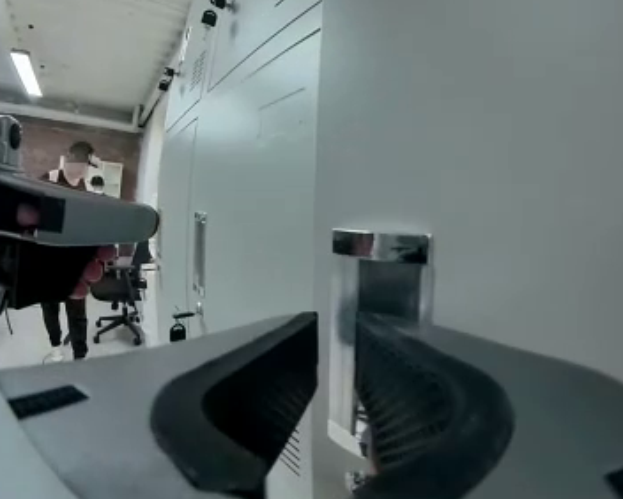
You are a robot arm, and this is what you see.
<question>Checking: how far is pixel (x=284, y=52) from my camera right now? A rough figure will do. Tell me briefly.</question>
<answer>About 19 cm.</answer>
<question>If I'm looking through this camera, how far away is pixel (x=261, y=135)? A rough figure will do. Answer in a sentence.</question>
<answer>Pixel (x=261, y=135) sits about 22 cm away.</answer>
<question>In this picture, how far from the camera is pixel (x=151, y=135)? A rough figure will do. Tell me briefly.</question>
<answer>Roughly 294 cm from the viewpoint.</answer>
